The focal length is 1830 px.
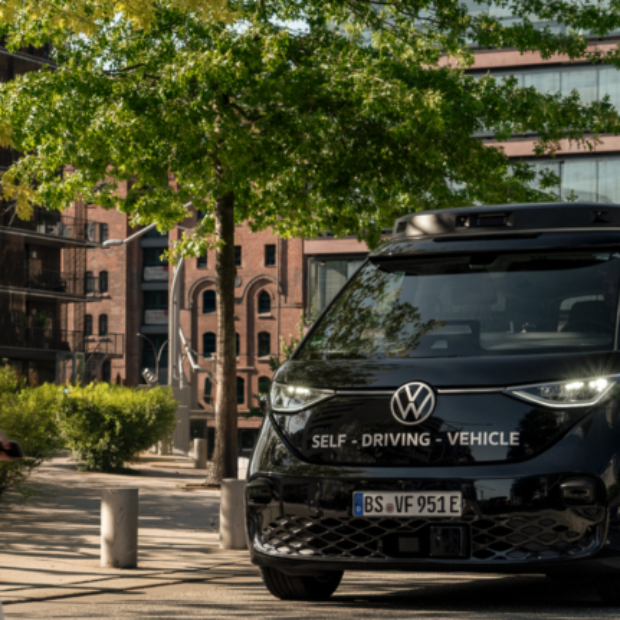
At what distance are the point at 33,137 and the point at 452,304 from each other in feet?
44.7

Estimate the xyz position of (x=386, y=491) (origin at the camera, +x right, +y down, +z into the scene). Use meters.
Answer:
(0.41, 0.97, 9.80)

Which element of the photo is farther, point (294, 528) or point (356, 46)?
point (356, 46)

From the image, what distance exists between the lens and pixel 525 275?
10722 millimetres

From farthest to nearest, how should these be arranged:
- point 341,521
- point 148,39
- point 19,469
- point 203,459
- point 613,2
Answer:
1. point 203,459
2. point 613,2
3. point 148,39
4. point 19,469
5. point 341,521

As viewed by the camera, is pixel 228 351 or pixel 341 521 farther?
pixel 228 351

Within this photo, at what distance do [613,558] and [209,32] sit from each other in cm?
1383

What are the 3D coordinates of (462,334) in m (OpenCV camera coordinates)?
(0.87, 0.14, 10.48)

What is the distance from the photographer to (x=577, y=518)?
9.65m

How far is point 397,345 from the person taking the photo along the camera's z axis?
34.5ft

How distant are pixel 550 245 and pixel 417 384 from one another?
4.67 feet

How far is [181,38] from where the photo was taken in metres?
22.6

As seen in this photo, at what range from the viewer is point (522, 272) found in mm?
10746

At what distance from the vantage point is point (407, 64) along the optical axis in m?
23.4

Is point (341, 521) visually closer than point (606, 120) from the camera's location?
Yes

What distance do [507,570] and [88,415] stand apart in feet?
68.2

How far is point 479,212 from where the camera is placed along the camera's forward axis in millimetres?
11156

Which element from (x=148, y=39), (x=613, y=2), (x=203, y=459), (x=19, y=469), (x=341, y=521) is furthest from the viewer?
(x=203, y=459)

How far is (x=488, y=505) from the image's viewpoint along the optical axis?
31.6ft

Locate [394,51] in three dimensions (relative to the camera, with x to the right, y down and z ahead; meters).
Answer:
(1.08, -3.32, 23.61)

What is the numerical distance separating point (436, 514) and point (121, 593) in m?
2.61

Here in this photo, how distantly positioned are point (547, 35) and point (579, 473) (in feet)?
55.6

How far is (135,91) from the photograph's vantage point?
74.4ft
